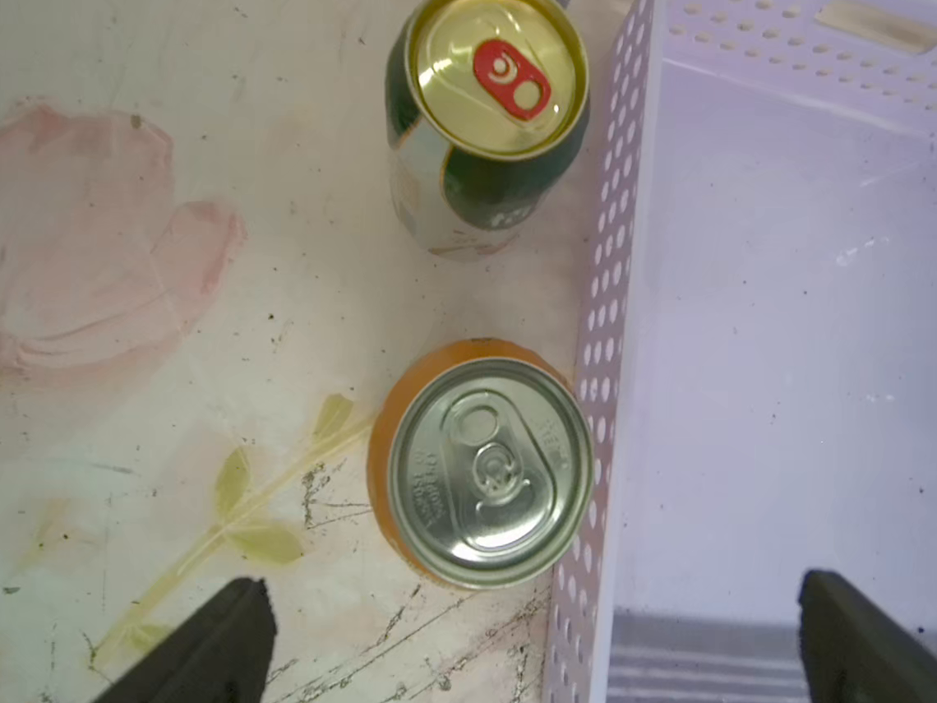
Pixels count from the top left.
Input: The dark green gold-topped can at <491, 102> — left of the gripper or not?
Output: Yes.
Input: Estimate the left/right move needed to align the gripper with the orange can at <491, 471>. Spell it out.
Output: One centimetre to the left.
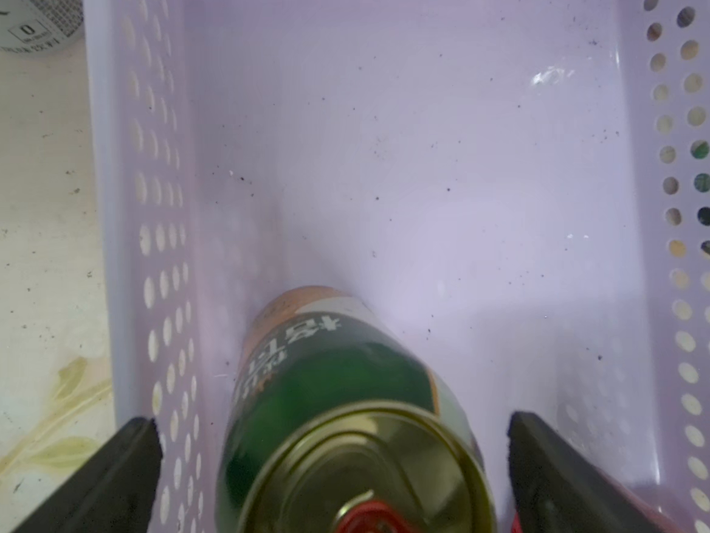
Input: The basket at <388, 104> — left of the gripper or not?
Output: No.
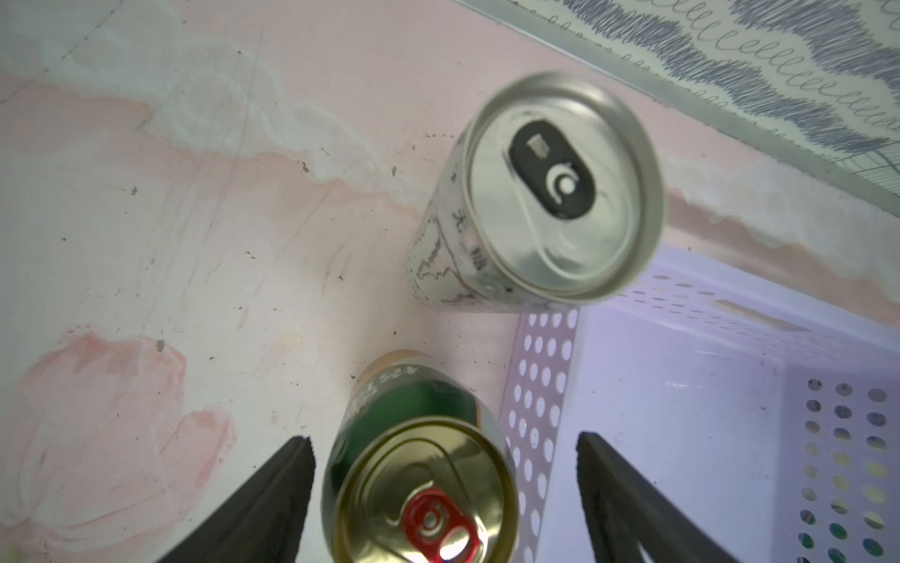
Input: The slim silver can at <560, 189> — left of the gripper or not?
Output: No.
